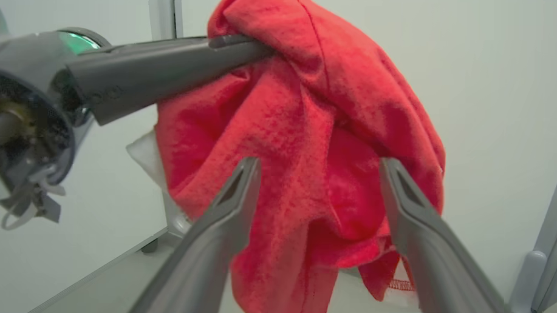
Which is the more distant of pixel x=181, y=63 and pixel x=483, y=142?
pixel x=483, y=142
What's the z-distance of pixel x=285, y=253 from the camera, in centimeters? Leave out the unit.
14.0
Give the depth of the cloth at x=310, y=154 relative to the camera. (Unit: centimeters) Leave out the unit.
13.0
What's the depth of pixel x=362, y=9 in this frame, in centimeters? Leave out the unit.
61.3
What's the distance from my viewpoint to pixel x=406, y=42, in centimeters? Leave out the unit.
59.3
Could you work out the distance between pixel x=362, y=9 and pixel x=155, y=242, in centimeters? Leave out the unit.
89.4
